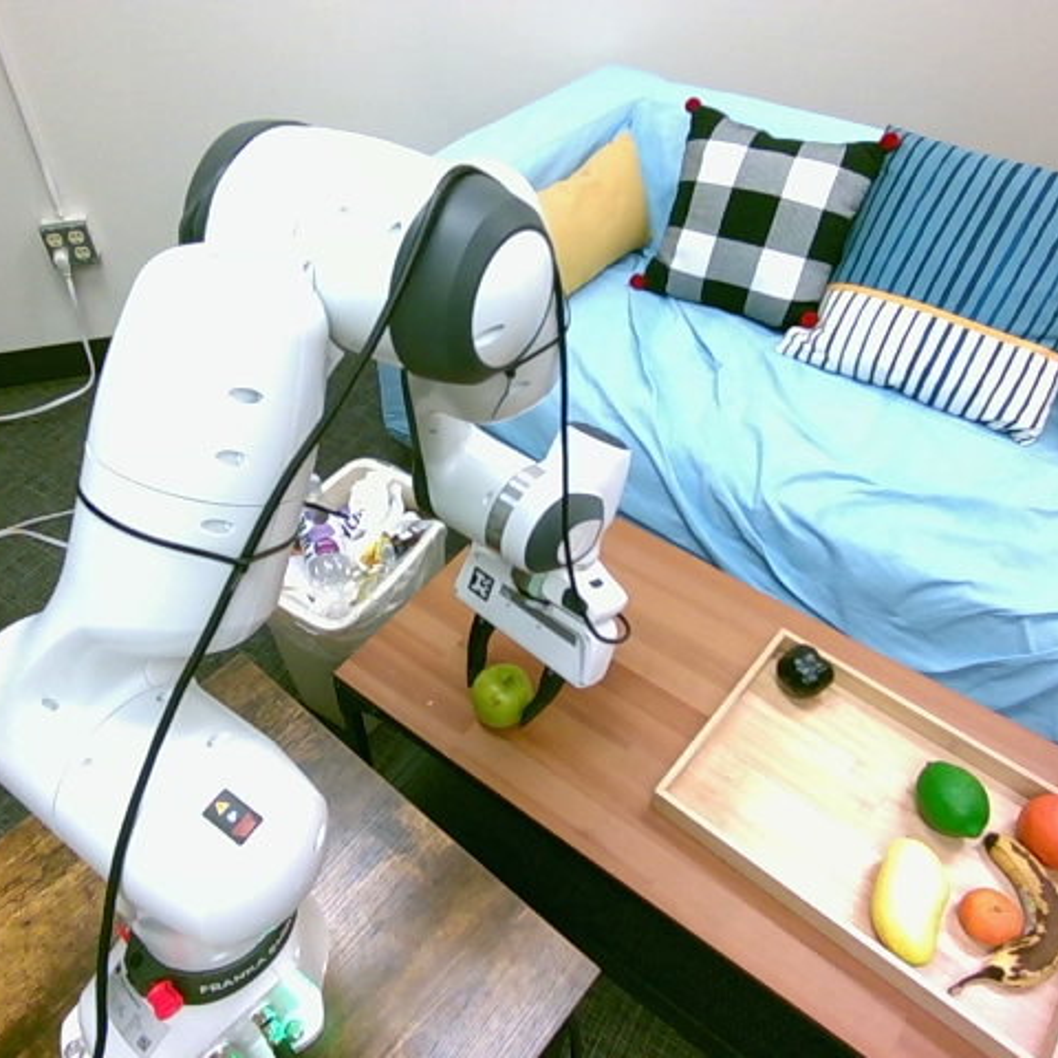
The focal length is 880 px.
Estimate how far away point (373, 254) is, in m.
0.44
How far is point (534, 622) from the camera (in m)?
0.95
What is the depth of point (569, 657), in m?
0.93
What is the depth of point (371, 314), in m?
0.45
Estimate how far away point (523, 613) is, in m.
0.96
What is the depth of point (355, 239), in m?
0.44
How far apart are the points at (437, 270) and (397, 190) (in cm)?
5.3
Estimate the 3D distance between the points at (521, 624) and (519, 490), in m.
0.21
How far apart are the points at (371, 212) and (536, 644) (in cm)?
60.4
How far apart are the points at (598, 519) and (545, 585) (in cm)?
10.8
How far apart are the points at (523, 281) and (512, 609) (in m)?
0.58
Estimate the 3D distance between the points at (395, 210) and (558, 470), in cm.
42.3
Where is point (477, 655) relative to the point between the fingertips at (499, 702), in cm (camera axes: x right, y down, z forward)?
-2.6, -5.4, -0.1
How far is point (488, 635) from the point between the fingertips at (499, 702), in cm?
8.2
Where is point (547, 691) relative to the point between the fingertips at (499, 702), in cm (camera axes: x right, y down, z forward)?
5.1, -2.5, -6.6
